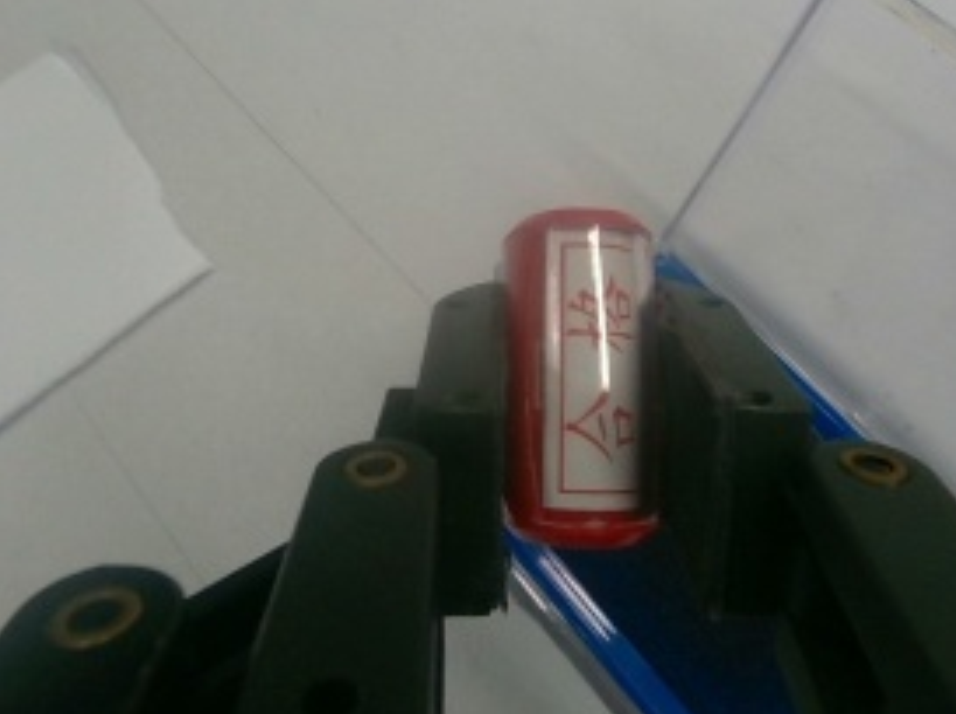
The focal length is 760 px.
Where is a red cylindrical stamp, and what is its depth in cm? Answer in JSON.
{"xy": [579, 267], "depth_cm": 9.9}
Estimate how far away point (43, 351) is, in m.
0.22
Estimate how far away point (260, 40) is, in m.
0.26
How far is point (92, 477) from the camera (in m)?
0.20
